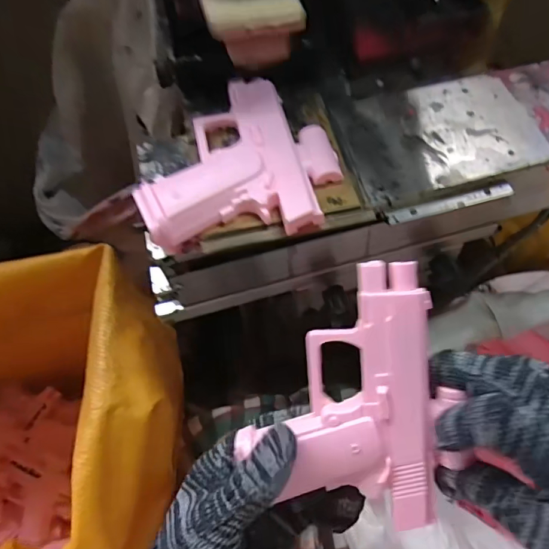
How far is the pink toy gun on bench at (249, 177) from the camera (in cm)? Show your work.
Edge pixels: (279, 96), (150, 241)
Real size ≈ 13.1 cm
Apparent size = √((279 - 150)² + (241 - 96)²) = 194 px
Focal length ≈ 440 px
Distance = focal length × real size / apparent size = 440 × 13.1 / 194 = 29.7 cm
